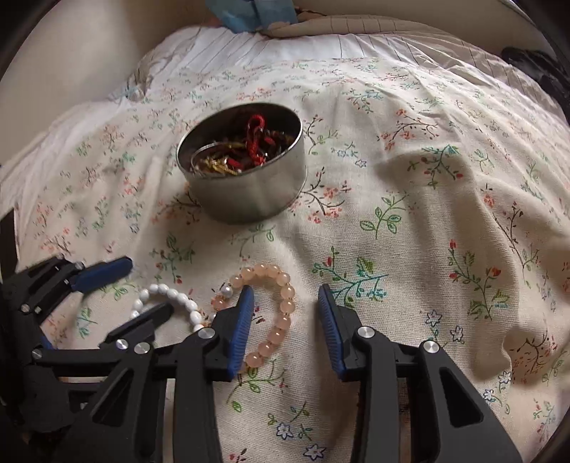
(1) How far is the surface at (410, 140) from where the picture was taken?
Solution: Estimated at 141 mm.
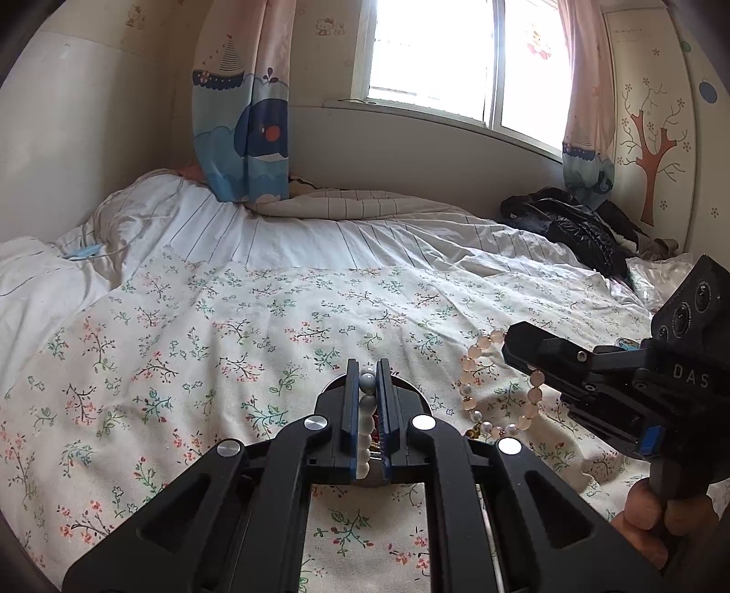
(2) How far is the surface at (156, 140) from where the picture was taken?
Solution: Estimated at 753 mm.
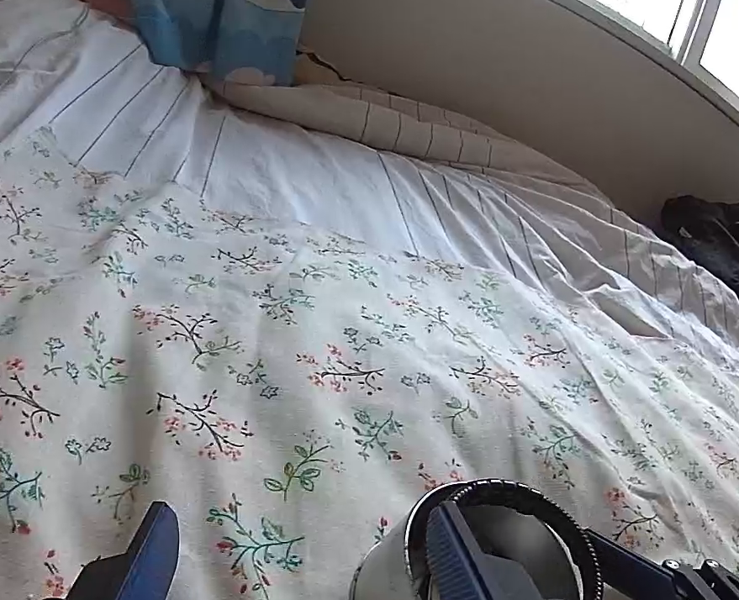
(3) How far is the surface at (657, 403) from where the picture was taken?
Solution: Estimated at 438 mm.
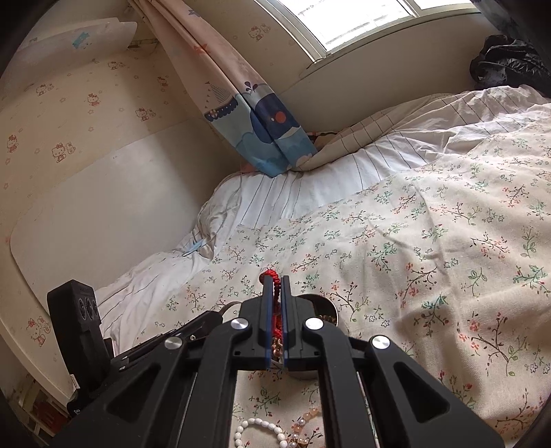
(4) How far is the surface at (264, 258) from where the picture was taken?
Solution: Estimated at 530 mm.
